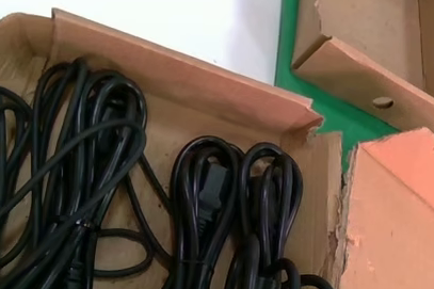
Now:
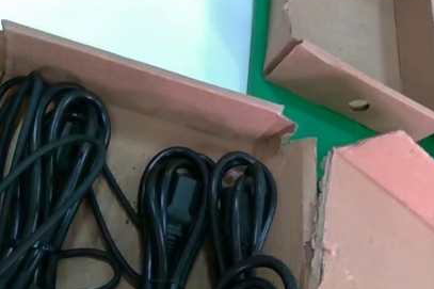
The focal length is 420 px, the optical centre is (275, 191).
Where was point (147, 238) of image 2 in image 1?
[179, 221]
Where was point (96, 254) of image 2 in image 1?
[130, 235]
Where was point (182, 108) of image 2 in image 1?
[215, 98]
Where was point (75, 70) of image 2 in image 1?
[116, 58]
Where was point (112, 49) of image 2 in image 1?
[148, 40]
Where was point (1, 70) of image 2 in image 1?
[46, 57]
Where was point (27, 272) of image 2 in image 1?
[70, 247]
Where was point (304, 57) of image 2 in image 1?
[332, 53]
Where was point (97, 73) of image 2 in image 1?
[137, 61]
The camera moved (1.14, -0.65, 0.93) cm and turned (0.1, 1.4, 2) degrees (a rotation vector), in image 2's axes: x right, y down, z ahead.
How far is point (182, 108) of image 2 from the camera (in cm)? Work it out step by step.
Same point in image 1: (215, 98)
Lens distortion: small
Without the rotation = (215, 98) rotated by (-0.1, -1.4, -2) degrees = (201, 101)
Shift in x = 201 - 182 = 19 px
Pixels from centre = 201 - 275 = -74 px
Depth = (focal length · move right - pixels from centre · move ahead) / shift = (420 · 1.14 - (-74) · 0.93) / 19 = (478.8 - (-68.82)) / 19 = 547.62 / 19 = 28.8 cm
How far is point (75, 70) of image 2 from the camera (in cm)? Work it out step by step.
Same point in image 1: (116, 58)
Lens distortion: small
Without the rotation = (116, 58) rotated by (-0.1, -1.4, -2) degrees = (100, 63)
Shift in x = 100 - 75 = 25 px
Pixels from centre = 100 - 275 = -175 px
Depth = (focal length · move right - pixels from centre · move ahead) / shift = (420 · 1.14 - (-175) · 0.93) / 25 = (478.8 - (-162.75)) / 25 = 641.55 / 25 = 25.7 cm
